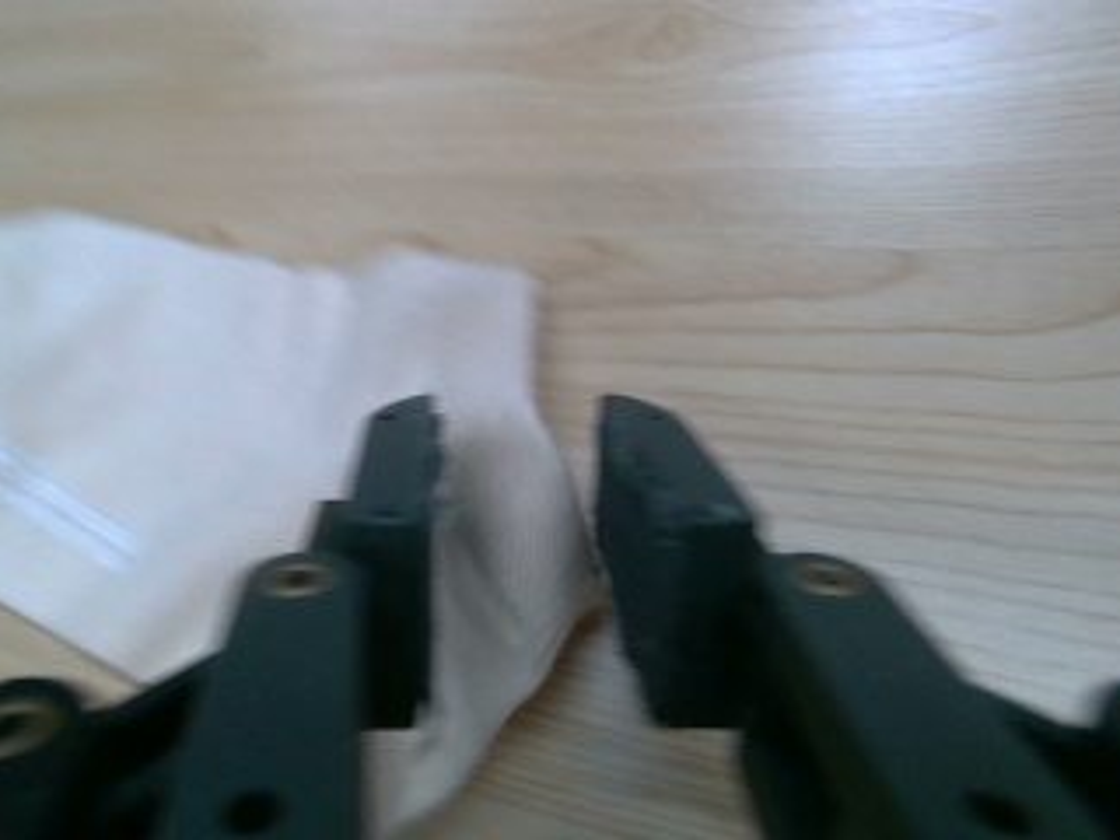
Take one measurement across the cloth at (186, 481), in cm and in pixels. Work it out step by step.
Physical span ≈ 8.3 cm
Edges: (85, 649), (318, 266)
Apparent span = √((318 − 85)² + (649 − 266)²) = 448 px
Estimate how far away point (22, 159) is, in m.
0.204
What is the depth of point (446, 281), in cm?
14.4
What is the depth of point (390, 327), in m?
0.144
